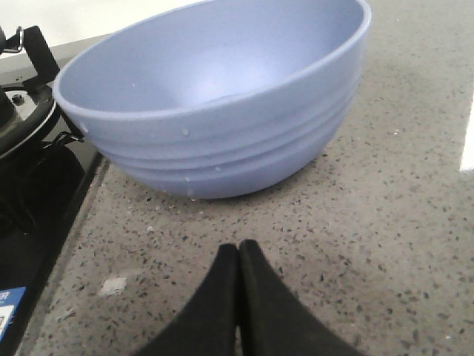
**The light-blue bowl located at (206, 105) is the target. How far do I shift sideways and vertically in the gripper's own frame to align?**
Left: 0.011 m, then up: 0.049 m

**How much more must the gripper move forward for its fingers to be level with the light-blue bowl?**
0.020 m

